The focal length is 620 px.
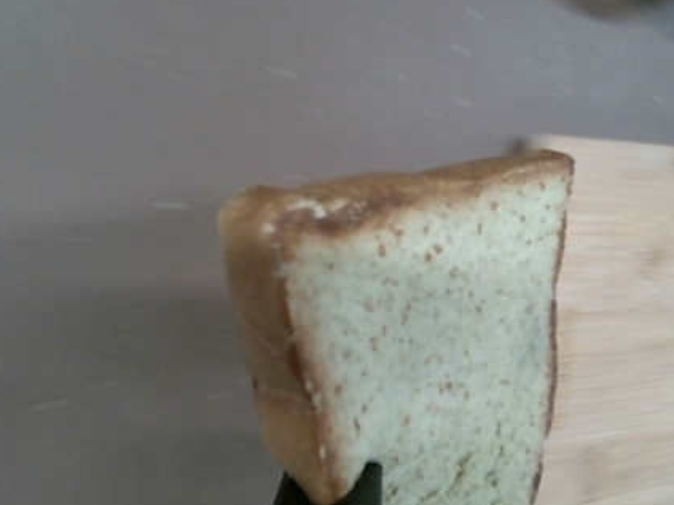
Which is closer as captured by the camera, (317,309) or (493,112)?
(317,309)

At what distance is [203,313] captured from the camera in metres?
0.27

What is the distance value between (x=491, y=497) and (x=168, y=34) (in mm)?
207

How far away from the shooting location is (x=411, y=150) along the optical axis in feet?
0.94

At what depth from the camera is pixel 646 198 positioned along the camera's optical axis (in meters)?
0.32

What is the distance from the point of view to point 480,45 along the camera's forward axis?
0.950 feet

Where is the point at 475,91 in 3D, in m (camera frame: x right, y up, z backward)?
(0.066, 0.076, -0.292)

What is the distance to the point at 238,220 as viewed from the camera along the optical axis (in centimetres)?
12.1

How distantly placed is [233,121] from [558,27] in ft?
0.55

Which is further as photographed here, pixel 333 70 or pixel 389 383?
pixel 333 70

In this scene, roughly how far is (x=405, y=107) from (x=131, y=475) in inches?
7.96

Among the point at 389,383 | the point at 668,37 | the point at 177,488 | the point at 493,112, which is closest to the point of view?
the point at 389,383

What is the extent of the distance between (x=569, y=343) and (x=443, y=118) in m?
0.14

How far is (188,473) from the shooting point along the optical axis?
0.28 meters

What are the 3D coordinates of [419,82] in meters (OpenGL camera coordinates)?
(0.038, 0.078, -0.283)

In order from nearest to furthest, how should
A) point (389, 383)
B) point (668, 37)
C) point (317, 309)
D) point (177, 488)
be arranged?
point (317, 309) < point (389, 383) < point (177, 488) < point (668, 37)

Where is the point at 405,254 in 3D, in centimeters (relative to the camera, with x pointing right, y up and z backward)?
(1.6, 0.0, -13.9)

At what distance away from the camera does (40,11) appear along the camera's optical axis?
0.759 ft

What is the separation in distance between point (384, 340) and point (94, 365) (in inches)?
6.31

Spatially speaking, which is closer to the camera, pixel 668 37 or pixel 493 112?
pixel 493 112

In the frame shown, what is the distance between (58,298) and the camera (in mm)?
247

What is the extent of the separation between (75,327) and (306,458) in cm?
15.1

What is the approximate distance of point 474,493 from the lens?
7.26 inches
